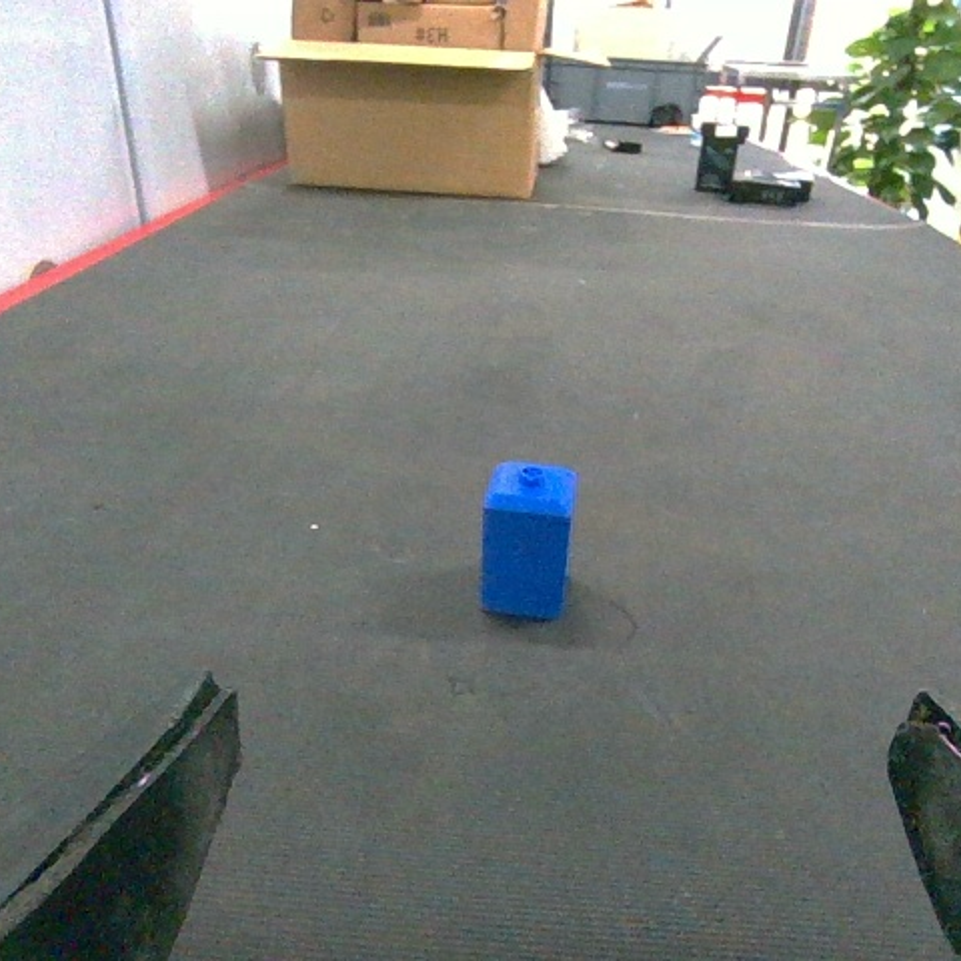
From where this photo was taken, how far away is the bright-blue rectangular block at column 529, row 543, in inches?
16.3 in.
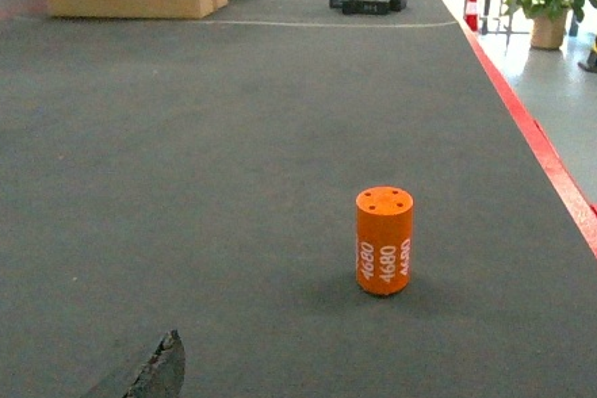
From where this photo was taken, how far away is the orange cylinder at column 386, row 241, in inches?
16.3 in.
